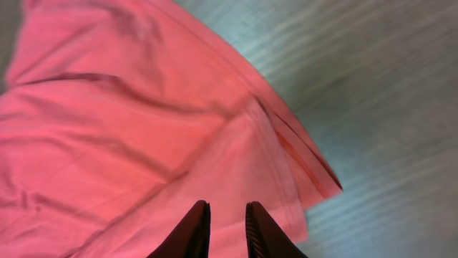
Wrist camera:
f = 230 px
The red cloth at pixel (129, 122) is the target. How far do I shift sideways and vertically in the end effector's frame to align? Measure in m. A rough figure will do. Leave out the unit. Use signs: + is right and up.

(-0.11, -0.03)

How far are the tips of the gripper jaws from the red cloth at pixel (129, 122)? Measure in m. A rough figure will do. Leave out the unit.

0.19

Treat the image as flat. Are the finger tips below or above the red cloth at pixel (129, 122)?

below

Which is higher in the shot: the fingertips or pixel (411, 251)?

the fingertips

